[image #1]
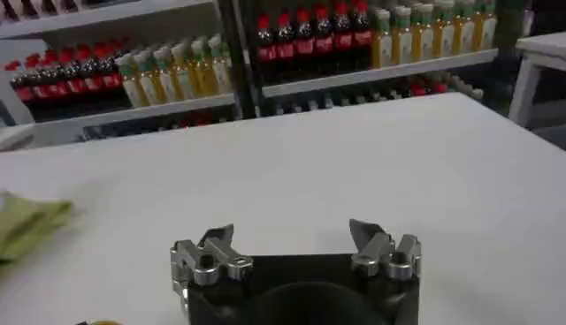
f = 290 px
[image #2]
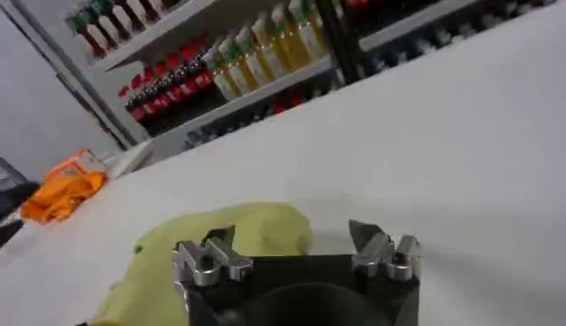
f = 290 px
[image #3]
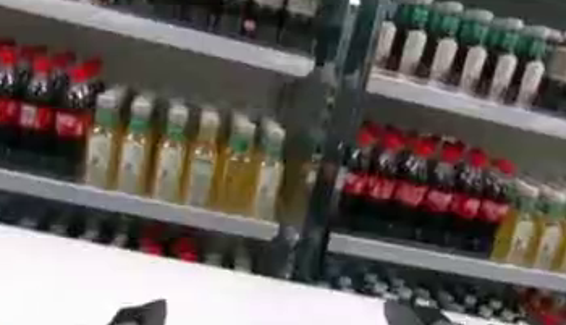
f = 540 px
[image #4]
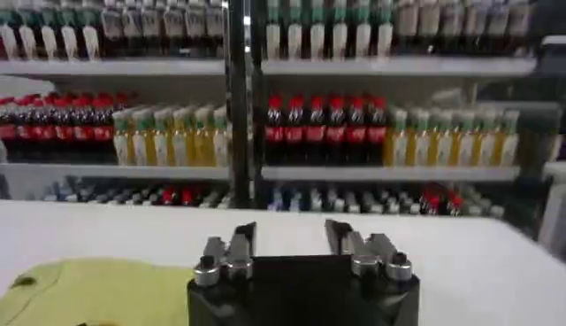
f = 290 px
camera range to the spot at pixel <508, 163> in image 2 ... 25.5cm
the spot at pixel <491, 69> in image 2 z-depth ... 37.2cm
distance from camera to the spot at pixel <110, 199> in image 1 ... 46.5cm
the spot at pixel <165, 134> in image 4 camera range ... 105.2cm
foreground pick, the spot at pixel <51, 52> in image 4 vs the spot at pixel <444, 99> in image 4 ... the spot at pixel <51, 52> in image 4
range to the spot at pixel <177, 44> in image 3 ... 107.1cm
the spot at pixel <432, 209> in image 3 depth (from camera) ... 126.4cm
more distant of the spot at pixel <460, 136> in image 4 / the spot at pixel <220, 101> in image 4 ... the spot at pixel <220, 101> in image 4
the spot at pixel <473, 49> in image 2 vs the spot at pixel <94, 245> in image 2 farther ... the spot at pixel <94, 245> in image 2
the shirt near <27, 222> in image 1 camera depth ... 39.3cm
